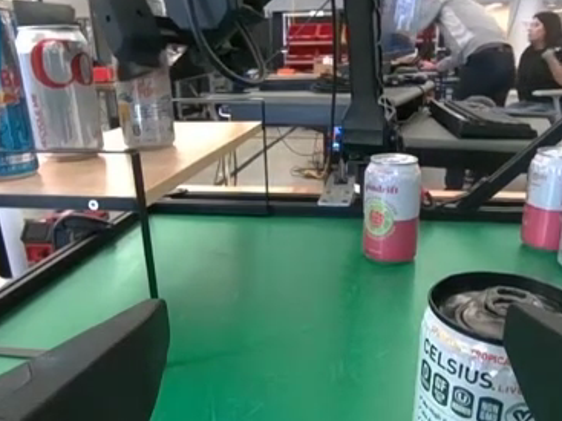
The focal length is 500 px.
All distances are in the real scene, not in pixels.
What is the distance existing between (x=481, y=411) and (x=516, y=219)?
1.961ft

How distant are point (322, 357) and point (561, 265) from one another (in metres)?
0.326

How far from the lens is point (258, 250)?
63.2 centimetres

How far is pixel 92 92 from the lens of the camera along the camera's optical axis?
0.500 m

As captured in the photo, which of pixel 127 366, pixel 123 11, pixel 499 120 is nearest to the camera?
pixel 127 366

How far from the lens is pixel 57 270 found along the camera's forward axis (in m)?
0.576

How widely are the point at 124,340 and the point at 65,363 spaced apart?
0.012 m

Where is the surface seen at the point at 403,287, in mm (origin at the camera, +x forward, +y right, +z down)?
(520, 130, 82)

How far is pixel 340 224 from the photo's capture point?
716mm

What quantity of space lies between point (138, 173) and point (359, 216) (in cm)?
45.8

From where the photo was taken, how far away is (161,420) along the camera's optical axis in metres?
0.343

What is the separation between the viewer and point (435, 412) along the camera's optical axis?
168 mm

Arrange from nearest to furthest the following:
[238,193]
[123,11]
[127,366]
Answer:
[127,366] → [123,11] → [238,193]

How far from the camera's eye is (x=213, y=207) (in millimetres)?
780

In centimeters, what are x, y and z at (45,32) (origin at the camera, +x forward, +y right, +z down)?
(45.6, -21.2, -15.9)

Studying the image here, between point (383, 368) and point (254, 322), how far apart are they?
5.25 inches

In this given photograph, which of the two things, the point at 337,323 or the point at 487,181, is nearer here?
the point at 337,323

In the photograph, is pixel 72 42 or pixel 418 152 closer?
pixel 72 42

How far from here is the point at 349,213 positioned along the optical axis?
0.746 metres

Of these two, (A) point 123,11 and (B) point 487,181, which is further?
(B) point 487,181

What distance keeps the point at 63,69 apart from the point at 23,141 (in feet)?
0.266

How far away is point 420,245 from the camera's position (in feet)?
2.062

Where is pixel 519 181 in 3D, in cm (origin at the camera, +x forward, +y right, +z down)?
(77.0, 37.6, -4.5)
